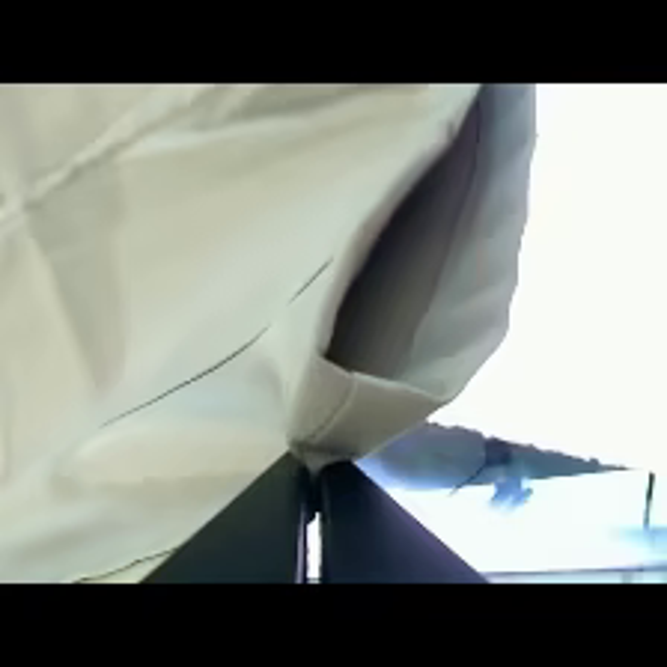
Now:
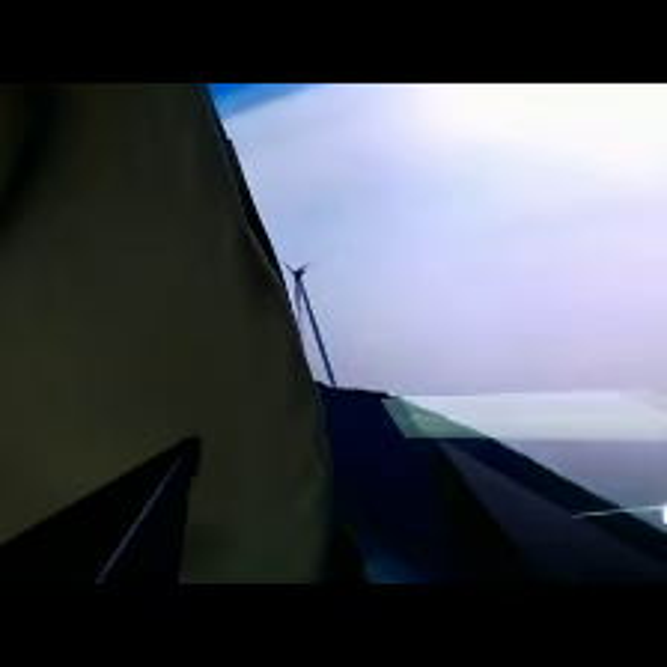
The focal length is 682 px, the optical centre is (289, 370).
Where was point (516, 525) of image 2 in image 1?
on the gripper
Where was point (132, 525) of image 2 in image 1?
on the gripper
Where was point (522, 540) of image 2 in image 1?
on the gripper
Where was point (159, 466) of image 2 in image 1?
on the gripper
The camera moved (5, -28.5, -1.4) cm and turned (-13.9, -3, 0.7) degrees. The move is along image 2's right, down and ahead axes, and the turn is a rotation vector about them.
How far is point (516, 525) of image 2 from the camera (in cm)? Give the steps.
In image 1: it moves with the camera, so can't triangulate
Estimated depth ≈ 11.9 cm
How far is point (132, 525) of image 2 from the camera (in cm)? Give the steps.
In image 1: it moves with the camera, so can't triangulate
Estimated depth ≈ 12.2 cm
